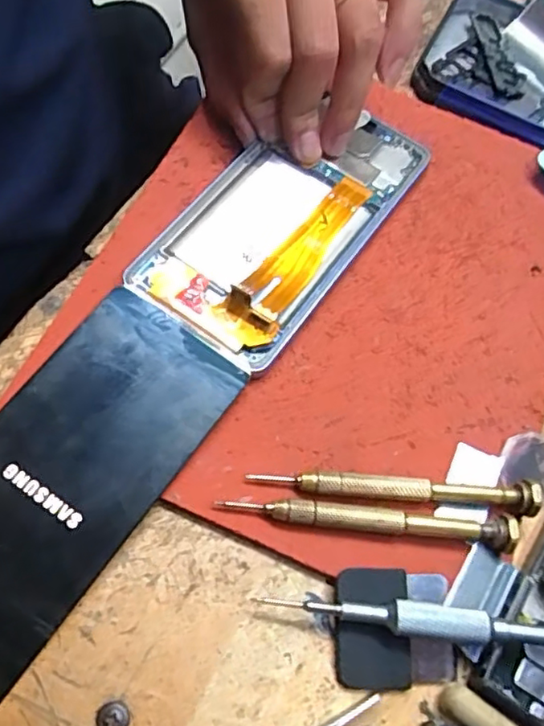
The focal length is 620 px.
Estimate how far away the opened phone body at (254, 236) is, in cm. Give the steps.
Opposite edges: (373, 117), (199, 337)
Real size parallel to the image plane ≈ 12.8 cm
Apparent size = √((373 − 199)² + (337 − 117)²) = 280 px
Depth = focal length × real size / apparent size = 620 × 12.8 / 280 = 28.3 cm
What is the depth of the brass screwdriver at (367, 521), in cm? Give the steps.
Opposite edges: (217, 508), (519, 534)
Real size parallel to the image plane ≈ 11.3 cm
Apparent size = √((519 − 217)² + (534 − 508)²) = 303 px
Depth = focal length × real size / apparent size = 620 × 11.3 / 303 = 23.1 cm
